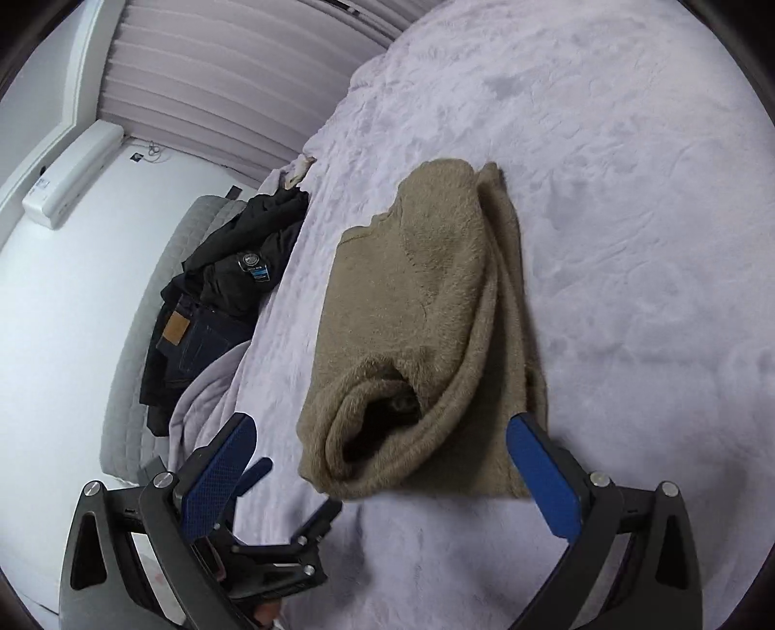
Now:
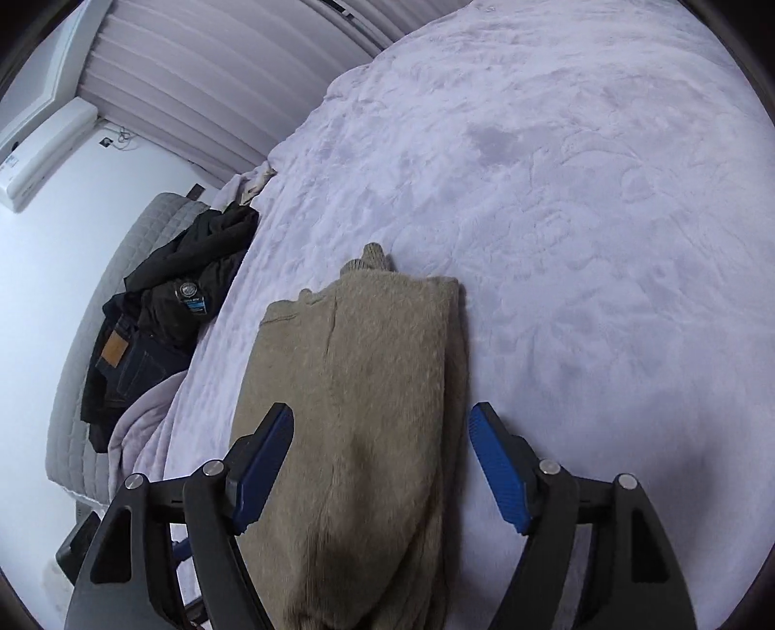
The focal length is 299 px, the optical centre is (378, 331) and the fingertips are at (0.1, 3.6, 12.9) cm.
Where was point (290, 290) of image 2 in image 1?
[359, 223]
